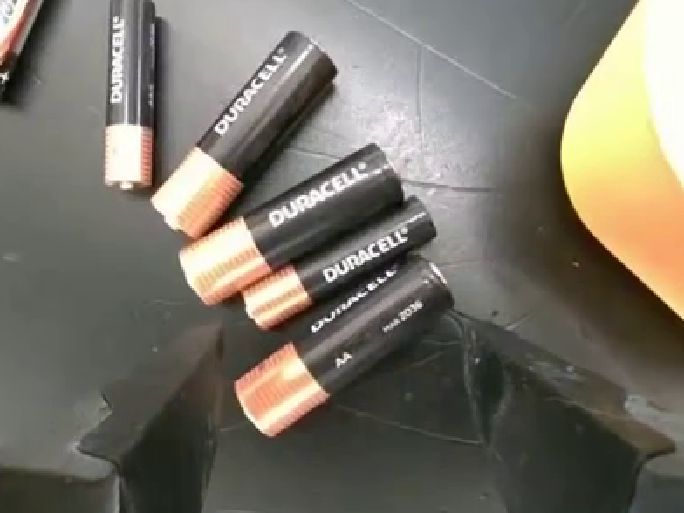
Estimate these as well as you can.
Is less or more of the small black cylindrical battery at [129, 110] found on the photo's left half than on its right half?
A: less
B: more
B
To grab the small black cylindrical battery at [129, 110] from the side while staying clear of the dark battery at [295, 74], approach from its right or left side, camera's view?
A: left
B: right
A
